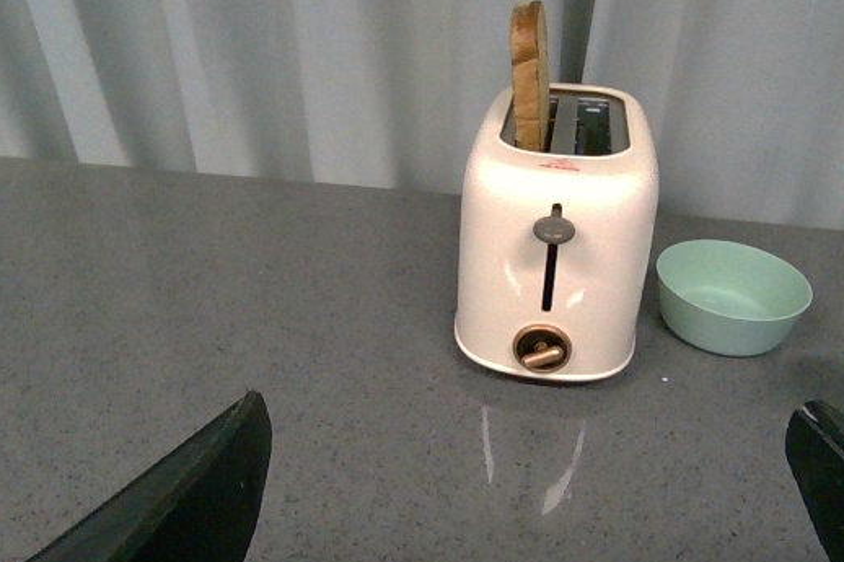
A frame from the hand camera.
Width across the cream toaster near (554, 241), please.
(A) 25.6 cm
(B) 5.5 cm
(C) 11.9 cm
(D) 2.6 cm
C
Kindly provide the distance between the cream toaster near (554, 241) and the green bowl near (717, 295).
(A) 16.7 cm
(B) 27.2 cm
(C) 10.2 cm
B
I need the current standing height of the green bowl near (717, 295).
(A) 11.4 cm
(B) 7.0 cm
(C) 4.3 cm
C
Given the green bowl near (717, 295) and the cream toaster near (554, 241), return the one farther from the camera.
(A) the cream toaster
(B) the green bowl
B
